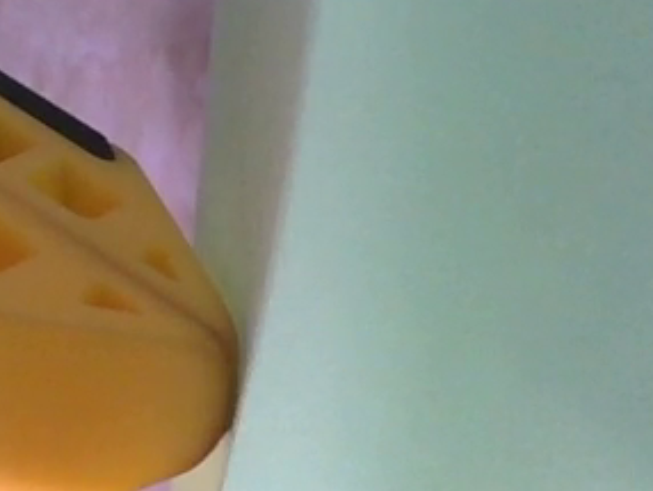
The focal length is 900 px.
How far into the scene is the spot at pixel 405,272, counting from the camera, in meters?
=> The spot at pixel 405,272 sits about 0.145 m away.
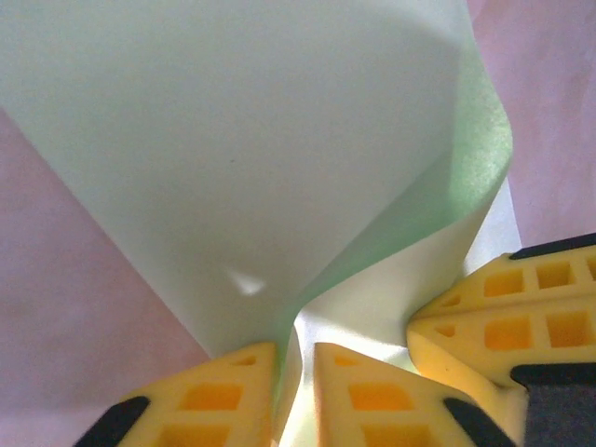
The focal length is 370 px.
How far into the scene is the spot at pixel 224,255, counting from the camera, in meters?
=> The spot at pixel 224,255 sits about 0.082 m away.
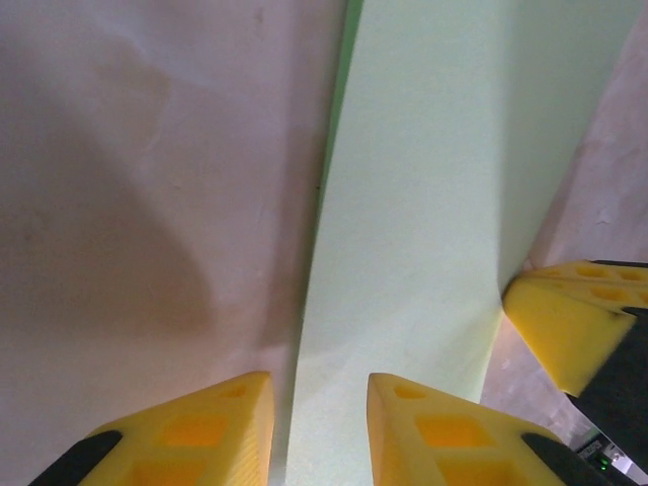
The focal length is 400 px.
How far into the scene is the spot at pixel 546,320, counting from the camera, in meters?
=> The spot at pixel 546,320 sits about 0.135 m away.
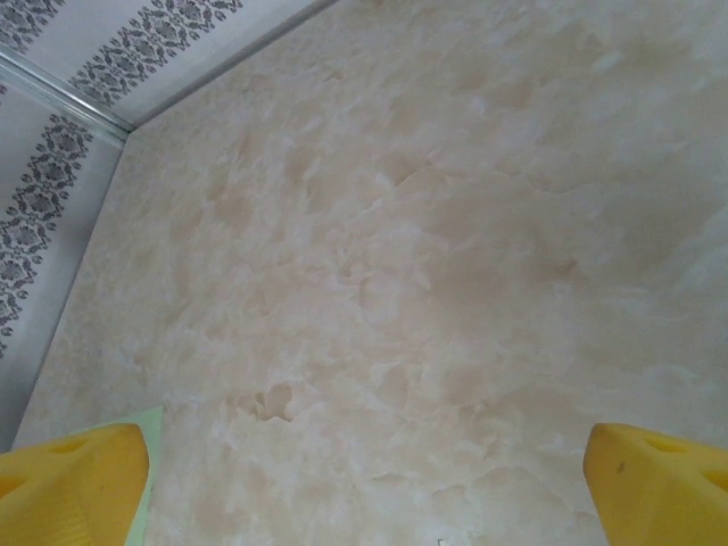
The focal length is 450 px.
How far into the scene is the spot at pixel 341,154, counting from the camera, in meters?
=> The spot at pixel 341,154 sits about 0.386 m away.
